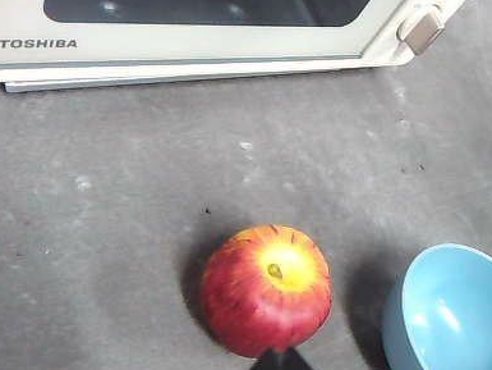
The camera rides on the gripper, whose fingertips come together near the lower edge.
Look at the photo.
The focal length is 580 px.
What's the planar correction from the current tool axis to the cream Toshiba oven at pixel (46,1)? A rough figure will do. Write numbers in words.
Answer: twelve centimetres to the left / seven centimetres up
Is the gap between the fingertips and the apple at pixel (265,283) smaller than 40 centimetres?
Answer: yes
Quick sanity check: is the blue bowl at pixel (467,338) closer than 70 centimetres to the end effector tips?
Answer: yes
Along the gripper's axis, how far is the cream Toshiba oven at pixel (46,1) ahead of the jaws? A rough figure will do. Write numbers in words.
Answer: twenty-two centimetres
